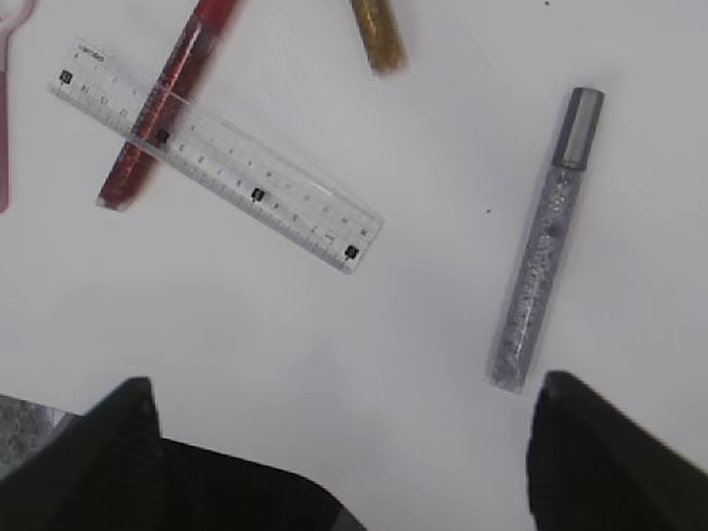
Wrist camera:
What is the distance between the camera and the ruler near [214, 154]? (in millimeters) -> Somewhere near 313 millimetres.
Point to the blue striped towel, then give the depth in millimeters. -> I don't see a blue striped towel.
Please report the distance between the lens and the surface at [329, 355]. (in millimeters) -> Close to 324 millimetres.
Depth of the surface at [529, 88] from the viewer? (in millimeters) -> It's about 292 millimetres away.
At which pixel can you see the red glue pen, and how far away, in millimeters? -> [171, 76], 309 millimetres
